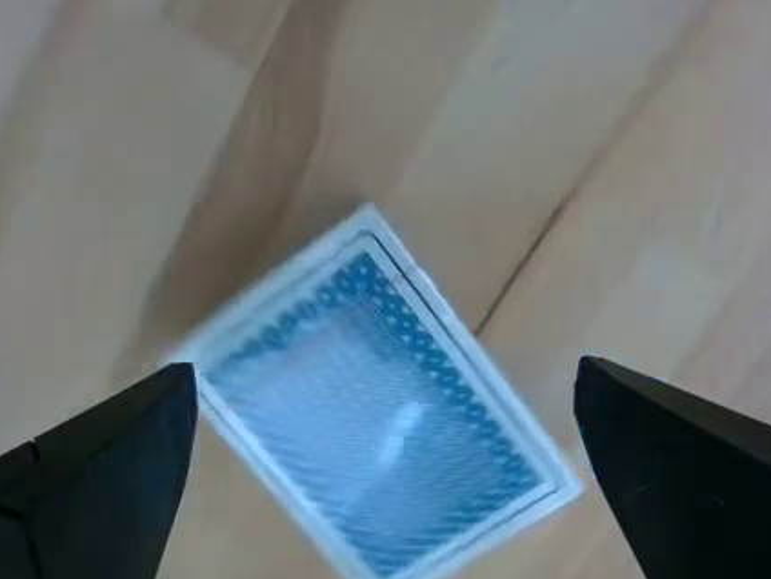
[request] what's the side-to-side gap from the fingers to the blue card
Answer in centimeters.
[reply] Relative to the jaws, the side-to-side position of the blue card is 0.3 cm left.
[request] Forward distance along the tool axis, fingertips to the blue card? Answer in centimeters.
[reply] To be level with the blue card, the gripper must still advance 3.5 cm.
